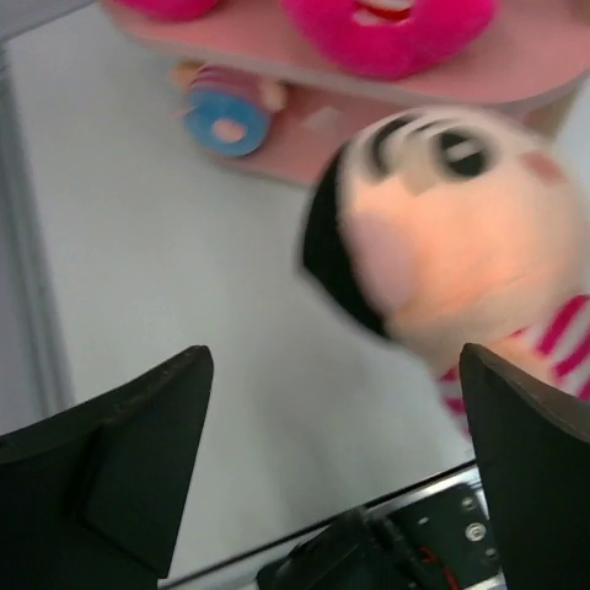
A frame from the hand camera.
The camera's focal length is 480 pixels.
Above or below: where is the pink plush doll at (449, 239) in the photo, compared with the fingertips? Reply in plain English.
The pink plush doll at (449, 239) appears above the fingertips in the photo.
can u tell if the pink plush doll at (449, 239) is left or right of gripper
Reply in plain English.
With the gripper as reference, the pink plush doll at (449, 239) sits to the right.
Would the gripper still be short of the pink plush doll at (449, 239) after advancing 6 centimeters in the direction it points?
Nope
